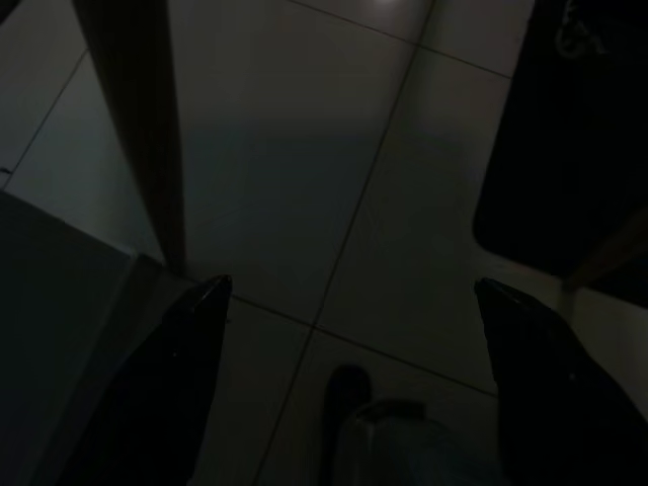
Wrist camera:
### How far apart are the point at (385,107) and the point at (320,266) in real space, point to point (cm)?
33.0 cm.

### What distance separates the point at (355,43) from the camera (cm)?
81.0 cm.

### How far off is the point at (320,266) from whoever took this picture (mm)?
690 mm.

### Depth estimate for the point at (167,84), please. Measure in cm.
27.8 cm.

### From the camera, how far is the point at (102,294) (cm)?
53.7 cm.

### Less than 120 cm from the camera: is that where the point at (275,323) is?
Yes.

